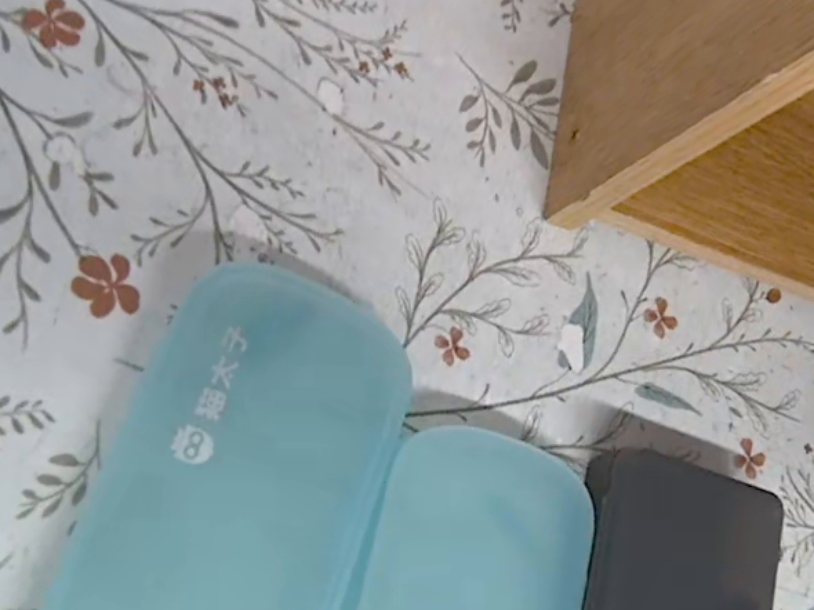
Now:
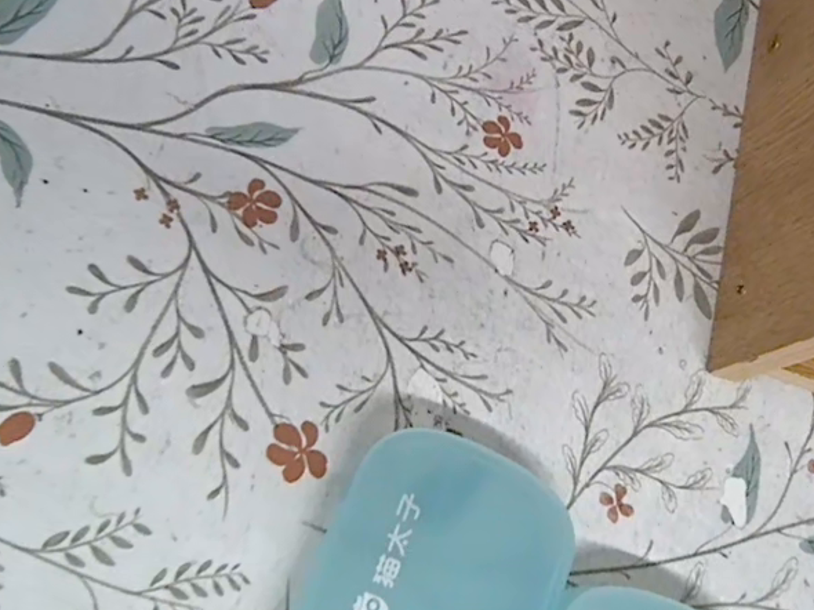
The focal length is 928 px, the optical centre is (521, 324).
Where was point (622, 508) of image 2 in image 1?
[458, 351]
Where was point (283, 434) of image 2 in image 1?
[90, 266]
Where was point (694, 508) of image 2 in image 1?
[531, 353]
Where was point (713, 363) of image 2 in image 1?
[549, 210]
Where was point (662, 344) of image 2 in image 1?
[499, 191]
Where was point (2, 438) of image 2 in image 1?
out of view
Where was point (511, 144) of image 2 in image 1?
out of view
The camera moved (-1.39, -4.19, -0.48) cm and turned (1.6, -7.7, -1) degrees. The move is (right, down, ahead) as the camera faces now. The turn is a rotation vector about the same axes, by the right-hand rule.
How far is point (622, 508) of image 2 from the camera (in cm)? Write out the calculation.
In image 1: (458, 351)
Lens distortion: small, but non-square pixels can throw off triangulation
Depth ≈ 31.7 cm
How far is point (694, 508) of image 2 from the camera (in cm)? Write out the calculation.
In image 1: (531, 353)
Lens distortion: small, but non-square pixels can throw off triangulation
Depth ≈ 32.4 cm
